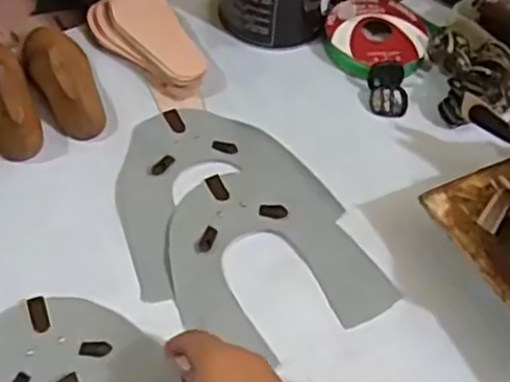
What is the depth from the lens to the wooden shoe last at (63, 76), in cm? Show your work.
Edge pixels: (35, 28), (98, 136)
Real size parallel to the image plane ~ 10.7 cm
Size in pixels = sqrt((98 - 35)**2 + (136 - 28)**2) = 125 px
Focal length ~ 720 px
Depth = focal length * real size / size in pixels = 720 * 10.7 / 125 = 61.6 cm
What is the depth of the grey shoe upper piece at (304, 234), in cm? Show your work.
Edge pixels: (183, 325), (355, 242)
Real size parallel to the image plane ~ 14.4 cm
Size in pixels = sqrt((355 - 183)**2 + (325 - 242)**2) = 191 px
Depth = focal length * real size / size in pixels = 720 * 14.4 / 191 = 54.3 cm
